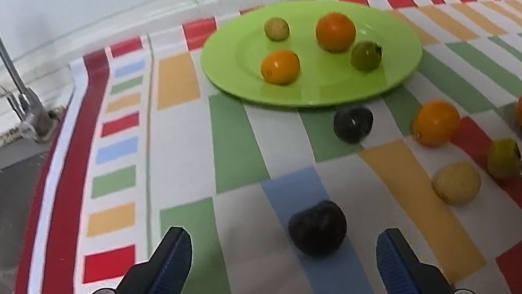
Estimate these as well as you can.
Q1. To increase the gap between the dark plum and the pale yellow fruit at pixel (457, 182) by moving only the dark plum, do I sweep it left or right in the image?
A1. Left.

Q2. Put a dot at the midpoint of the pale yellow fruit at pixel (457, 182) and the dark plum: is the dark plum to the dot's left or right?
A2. Left.

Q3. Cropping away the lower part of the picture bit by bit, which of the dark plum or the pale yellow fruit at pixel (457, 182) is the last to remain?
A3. The pale yellow fruit.

